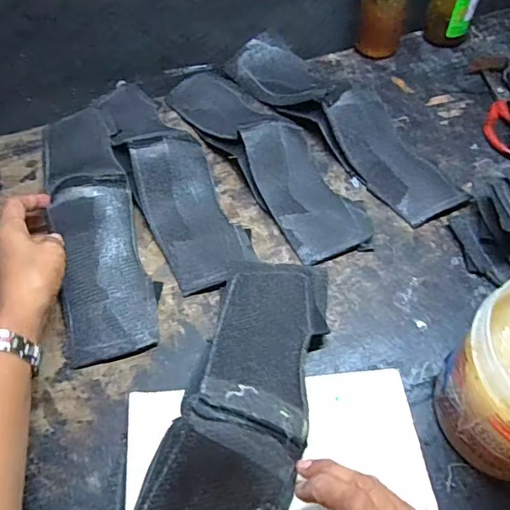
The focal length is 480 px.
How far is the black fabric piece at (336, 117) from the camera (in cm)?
57.8
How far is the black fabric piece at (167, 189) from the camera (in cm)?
53.4
